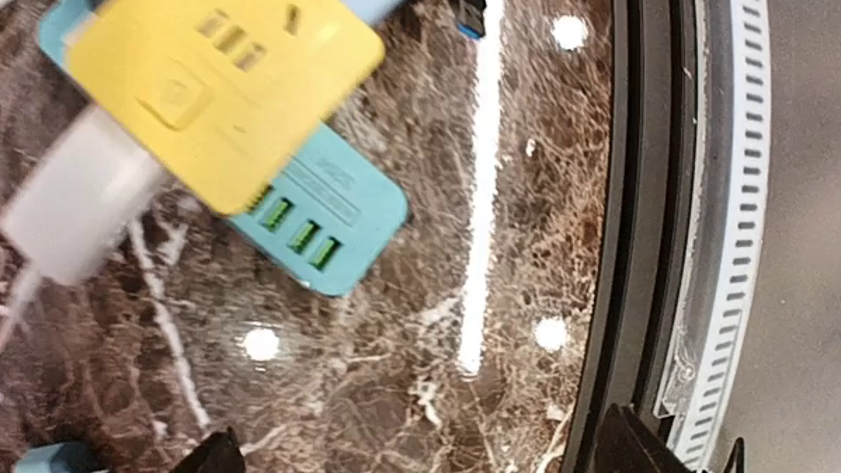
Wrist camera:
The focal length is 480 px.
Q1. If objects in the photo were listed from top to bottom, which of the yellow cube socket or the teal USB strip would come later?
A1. the teal USB strip

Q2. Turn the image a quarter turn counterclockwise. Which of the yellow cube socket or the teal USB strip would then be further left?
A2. the yellow cube socket

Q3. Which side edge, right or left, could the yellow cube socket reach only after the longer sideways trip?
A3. right

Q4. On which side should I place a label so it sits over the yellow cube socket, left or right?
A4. left

